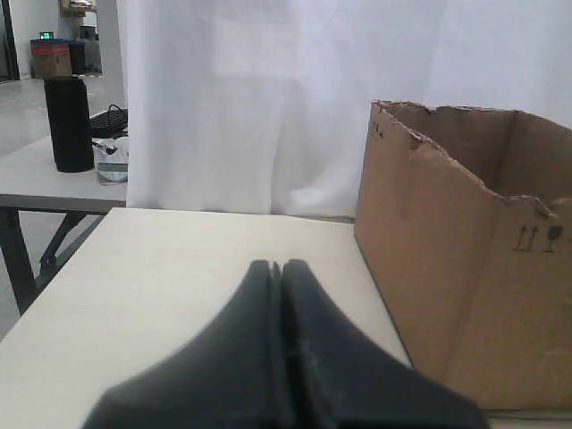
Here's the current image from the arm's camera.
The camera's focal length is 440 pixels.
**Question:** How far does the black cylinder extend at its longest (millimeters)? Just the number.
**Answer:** 199

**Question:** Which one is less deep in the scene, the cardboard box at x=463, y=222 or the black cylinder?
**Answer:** cardboard box

